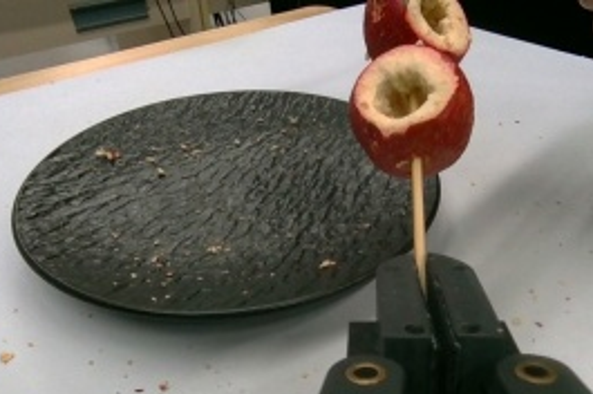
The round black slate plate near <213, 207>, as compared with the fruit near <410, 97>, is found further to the left in the image.
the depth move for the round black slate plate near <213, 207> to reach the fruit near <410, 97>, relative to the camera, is closer
